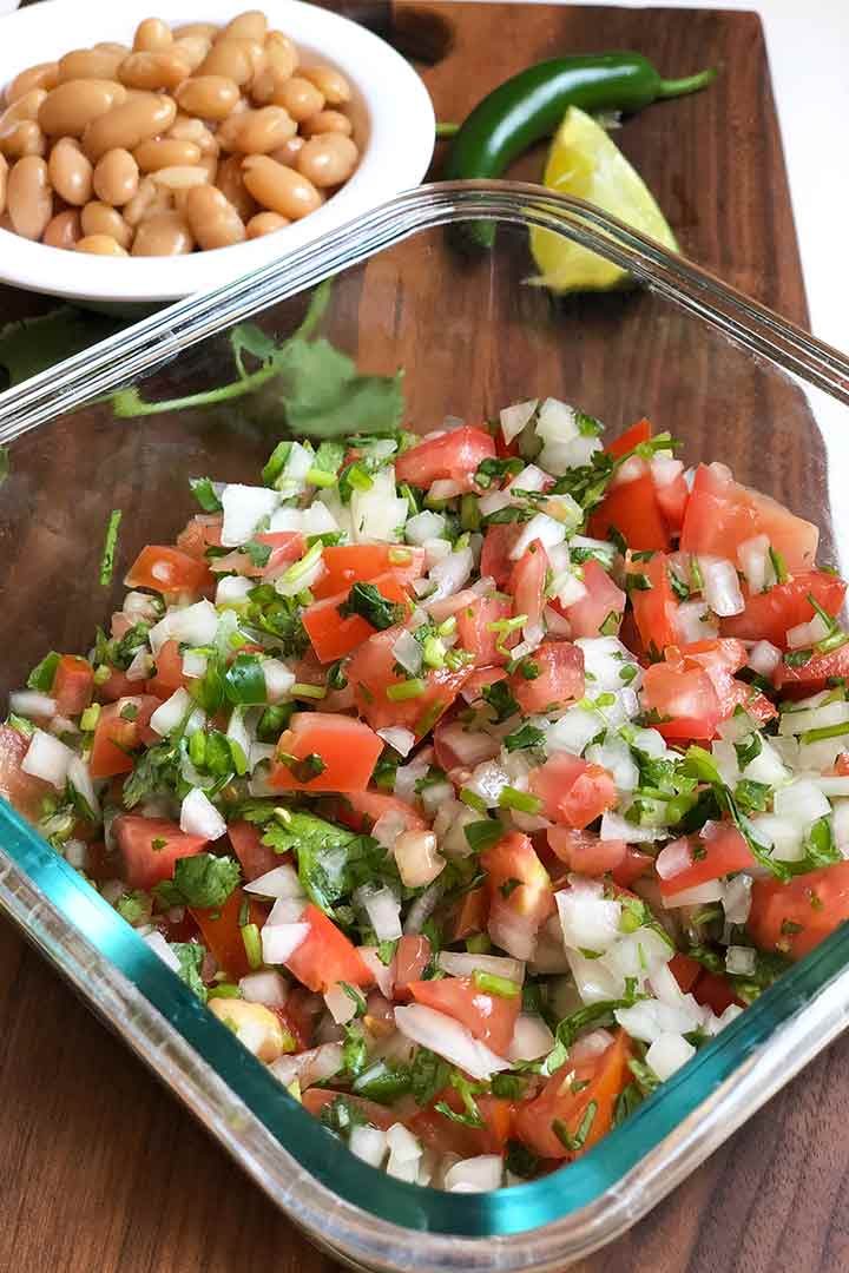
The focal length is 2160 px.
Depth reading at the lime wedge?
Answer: 0.503 m.
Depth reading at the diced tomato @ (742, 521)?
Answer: 0.405 m.
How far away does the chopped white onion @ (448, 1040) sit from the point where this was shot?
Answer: 0.345 m.
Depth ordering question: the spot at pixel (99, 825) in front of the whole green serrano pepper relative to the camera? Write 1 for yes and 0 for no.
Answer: 1
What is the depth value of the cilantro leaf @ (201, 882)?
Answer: 0.363 m.
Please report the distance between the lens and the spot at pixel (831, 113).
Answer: 0.600 m.
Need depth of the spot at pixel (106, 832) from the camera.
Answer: 0.381 m.
